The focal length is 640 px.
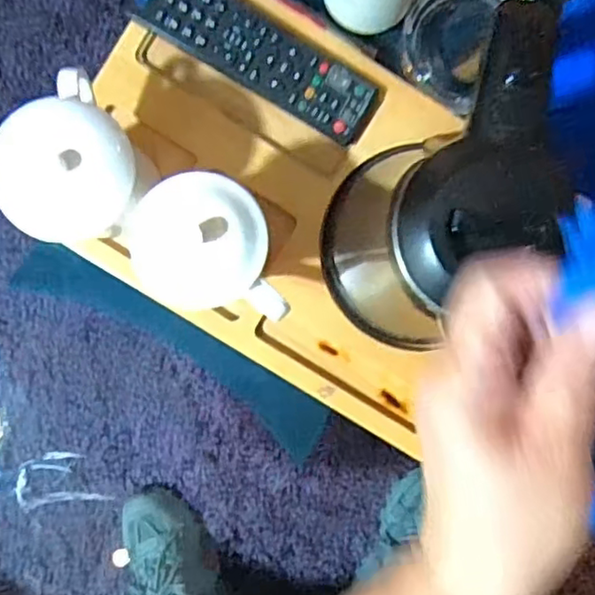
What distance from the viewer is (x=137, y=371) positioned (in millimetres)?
946

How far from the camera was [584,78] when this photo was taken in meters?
0.488

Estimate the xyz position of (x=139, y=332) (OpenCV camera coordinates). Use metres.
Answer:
(-0.230, 0.051, 0.945)

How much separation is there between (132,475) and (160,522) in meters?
0.086

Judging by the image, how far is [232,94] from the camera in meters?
0.485

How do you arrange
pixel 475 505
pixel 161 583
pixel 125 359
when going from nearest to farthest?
pixel 475 505
pixel 161 583
pixel 125 359

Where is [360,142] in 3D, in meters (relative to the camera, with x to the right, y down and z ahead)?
(0.048, -0.117, 0.475)

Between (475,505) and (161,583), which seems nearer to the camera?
(475,505)

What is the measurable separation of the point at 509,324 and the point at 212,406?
2.570 feet

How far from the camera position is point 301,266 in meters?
0.483

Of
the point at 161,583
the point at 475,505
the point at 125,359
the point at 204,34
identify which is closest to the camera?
the point at 475,505

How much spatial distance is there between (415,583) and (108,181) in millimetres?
279

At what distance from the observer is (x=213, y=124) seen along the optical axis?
0.485 metres

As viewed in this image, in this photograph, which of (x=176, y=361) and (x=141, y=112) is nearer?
(x=141, y=112)

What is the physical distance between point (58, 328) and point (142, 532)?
314mm

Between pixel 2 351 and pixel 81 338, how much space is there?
0.114 meters

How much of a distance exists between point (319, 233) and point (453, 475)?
1.007ft

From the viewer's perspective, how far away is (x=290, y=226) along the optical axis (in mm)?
485

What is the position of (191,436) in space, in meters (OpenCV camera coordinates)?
(-0.154, 0.203, 0.945)

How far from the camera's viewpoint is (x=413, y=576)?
8.14 inches

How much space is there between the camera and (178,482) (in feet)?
3.102

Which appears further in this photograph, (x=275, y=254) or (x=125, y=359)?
(x=125, y=359)

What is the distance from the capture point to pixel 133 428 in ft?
3.116
